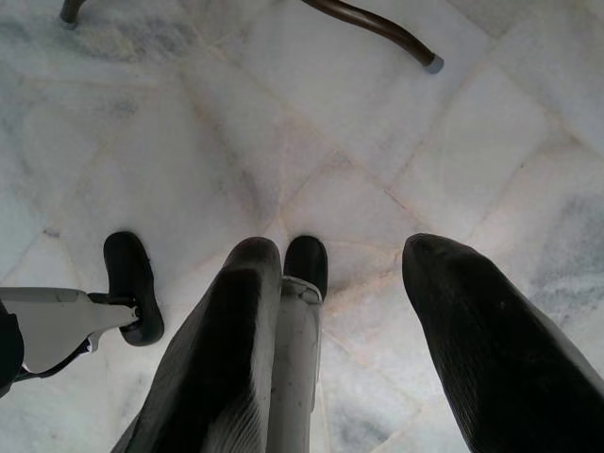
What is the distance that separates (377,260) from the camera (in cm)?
63.2

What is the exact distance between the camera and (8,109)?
69.1 centimetres

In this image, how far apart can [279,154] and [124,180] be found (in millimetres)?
281

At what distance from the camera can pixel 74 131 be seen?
2.227ft

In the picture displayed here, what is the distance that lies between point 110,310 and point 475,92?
2.130 ft

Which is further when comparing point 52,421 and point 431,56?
point 52,421

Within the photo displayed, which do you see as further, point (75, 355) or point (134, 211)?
point (134, 211)

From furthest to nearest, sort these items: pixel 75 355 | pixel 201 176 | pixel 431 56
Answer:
pixel 201 176 > pixel 431 56 > pixel 75 355

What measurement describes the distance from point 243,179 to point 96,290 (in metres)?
0.329

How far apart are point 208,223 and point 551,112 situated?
598mm

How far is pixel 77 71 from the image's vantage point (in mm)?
677

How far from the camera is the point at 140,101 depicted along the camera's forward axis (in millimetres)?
667

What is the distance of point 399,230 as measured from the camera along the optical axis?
62.9 centimetres

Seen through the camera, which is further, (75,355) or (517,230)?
(517,230)

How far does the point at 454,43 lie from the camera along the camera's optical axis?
62.4 cm

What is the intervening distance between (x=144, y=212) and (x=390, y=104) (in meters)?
0.461

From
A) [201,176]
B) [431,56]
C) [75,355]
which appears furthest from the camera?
[201,176]

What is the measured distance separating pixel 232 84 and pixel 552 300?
641 mm

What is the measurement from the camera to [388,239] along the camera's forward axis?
2.068 ft

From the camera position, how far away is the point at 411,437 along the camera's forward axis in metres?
0.631

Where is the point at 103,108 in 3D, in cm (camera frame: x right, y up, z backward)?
(-35.5, 20.8, -67.4)

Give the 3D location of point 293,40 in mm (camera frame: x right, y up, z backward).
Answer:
(-17, 314, -643)

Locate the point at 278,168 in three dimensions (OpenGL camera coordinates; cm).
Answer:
(-4.1, 9.5, -64.8)
